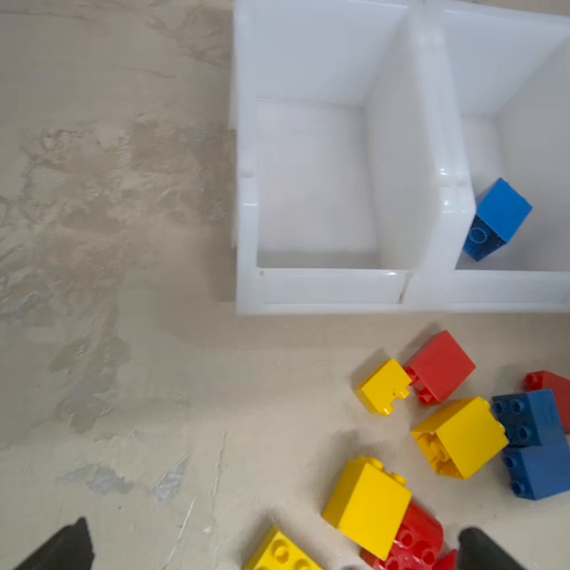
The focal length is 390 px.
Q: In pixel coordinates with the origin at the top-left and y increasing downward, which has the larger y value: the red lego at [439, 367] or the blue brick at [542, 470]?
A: the blue brick
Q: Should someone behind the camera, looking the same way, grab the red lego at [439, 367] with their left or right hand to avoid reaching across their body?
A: right
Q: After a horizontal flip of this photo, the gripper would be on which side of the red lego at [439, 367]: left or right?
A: right
